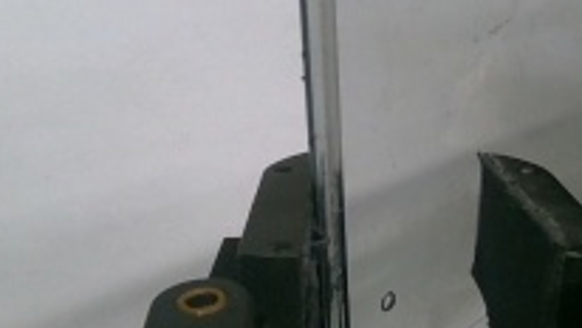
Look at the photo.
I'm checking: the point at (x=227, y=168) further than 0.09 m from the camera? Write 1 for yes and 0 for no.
1
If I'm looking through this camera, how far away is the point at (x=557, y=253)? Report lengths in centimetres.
7.2
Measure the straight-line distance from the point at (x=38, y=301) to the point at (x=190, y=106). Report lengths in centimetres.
7.5
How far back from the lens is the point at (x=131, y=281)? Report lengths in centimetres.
14.4
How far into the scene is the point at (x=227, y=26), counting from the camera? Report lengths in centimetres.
21.7
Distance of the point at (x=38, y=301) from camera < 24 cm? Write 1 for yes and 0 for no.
1
